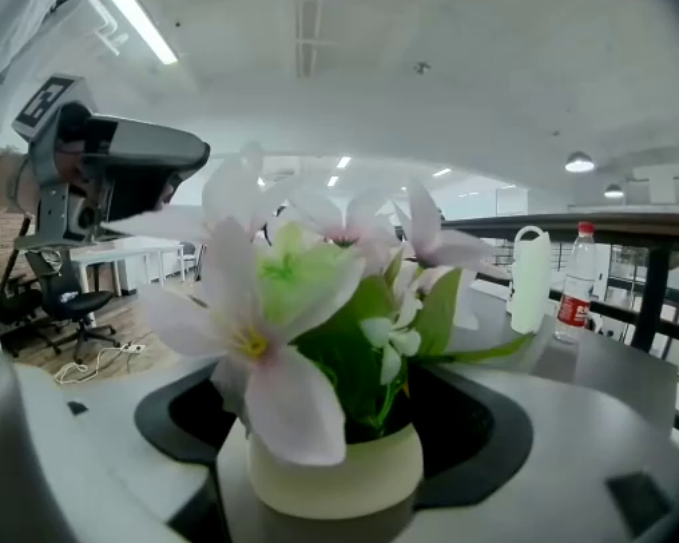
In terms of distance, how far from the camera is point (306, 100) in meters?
2.408

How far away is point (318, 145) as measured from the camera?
271.1cm

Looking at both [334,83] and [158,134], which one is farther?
[334,83]

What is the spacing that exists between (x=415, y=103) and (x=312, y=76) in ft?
5.509

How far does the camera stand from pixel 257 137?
98.79 inches

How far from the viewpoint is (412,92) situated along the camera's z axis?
8.104 ft

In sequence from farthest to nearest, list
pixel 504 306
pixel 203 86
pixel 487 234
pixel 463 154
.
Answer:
pixel 463 154 → pixel 203 86 → pixel 487 234 → pixel 504 306

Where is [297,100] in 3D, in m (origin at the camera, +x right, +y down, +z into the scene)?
(-0.587, -2.548, 2.388)

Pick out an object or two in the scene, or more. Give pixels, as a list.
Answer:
- cream pot (333,470)

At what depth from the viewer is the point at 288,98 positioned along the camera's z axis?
2.351 m

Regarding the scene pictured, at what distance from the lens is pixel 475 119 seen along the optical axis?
2698 millimetres

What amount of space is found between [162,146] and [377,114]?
351.7 centimetres

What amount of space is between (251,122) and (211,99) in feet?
2.640

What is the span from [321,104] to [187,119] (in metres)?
2.148

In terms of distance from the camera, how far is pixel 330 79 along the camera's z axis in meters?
2.297

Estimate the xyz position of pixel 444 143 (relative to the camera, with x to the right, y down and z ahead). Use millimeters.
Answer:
(1848, -2150, 2911)

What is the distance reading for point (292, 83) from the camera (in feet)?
7.405

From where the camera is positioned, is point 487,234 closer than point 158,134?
No
